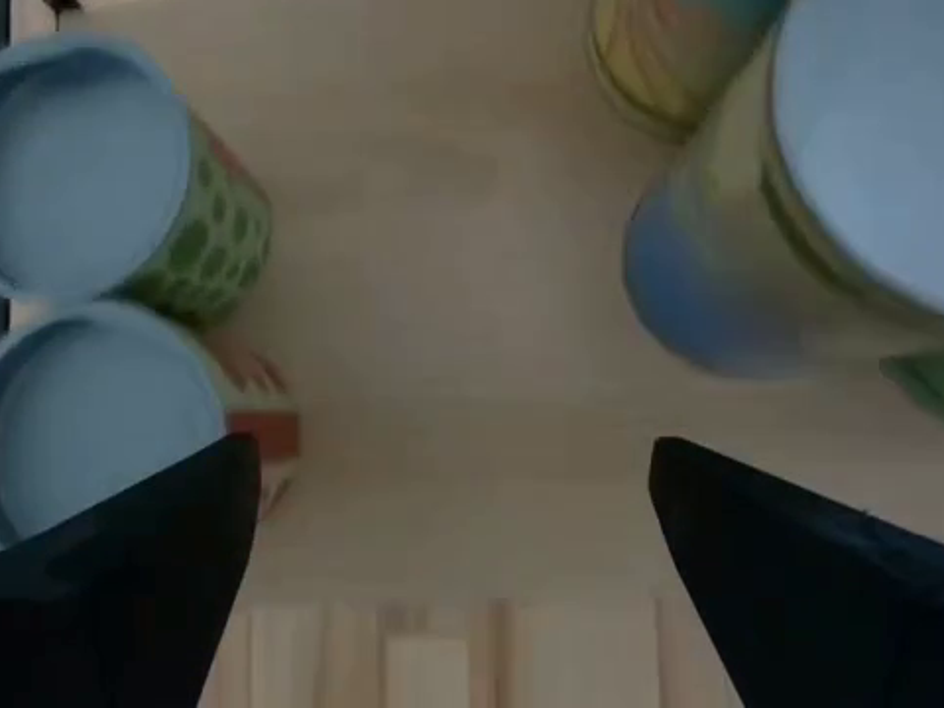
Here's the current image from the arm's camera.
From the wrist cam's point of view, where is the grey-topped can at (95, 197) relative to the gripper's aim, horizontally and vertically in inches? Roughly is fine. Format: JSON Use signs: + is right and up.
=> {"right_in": -3, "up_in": 2}
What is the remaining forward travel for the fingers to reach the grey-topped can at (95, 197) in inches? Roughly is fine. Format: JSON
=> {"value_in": 2}
